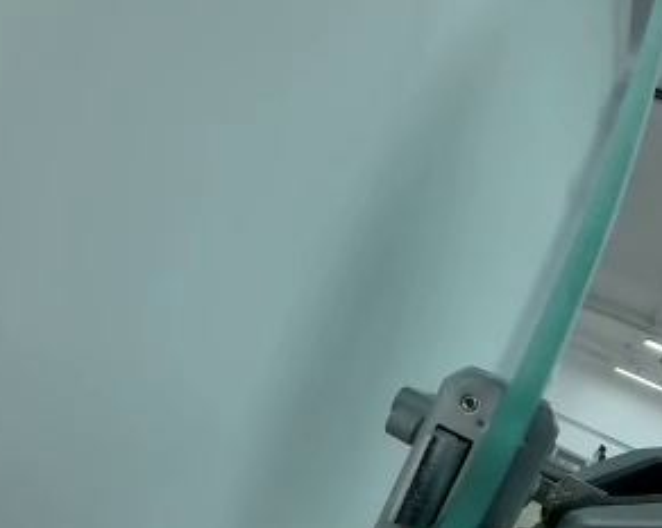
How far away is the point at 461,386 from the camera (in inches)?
3.88

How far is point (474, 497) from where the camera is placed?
3.09 inches

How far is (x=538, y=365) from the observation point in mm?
88

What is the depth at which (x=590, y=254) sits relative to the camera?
97mm

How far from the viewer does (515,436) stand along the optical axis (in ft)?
0.271
